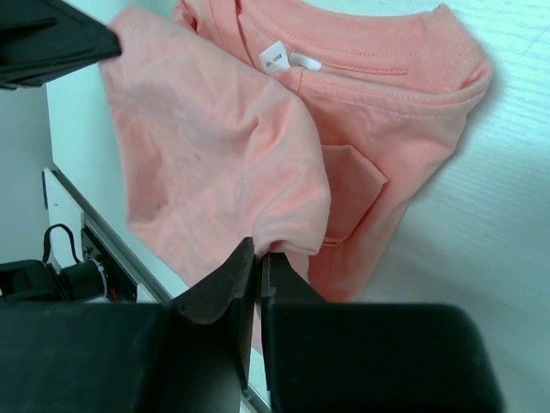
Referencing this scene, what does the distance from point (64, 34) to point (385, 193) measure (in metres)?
0.23

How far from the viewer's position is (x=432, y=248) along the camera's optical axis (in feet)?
0.61

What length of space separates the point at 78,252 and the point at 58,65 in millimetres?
494

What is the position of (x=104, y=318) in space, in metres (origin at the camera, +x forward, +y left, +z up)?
(0.033, 0.017, -0.011)

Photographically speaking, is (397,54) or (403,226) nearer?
(397,54)

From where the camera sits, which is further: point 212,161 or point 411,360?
point 212,161

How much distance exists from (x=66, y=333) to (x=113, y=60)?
0.792 ft

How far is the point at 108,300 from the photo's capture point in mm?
535

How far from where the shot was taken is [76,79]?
19.06 inches

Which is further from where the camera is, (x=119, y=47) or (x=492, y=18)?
(x=119, y=47)

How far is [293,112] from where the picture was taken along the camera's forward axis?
0.17 meters

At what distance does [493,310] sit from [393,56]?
13.9 cm

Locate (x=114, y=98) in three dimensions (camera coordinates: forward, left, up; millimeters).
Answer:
(242, 116, 82)

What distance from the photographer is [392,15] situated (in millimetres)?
170

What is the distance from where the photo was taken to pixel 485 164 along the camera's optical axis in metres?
0.16

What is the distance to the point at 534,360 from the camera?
0.534 feet

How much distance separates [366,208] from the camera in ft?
0.64
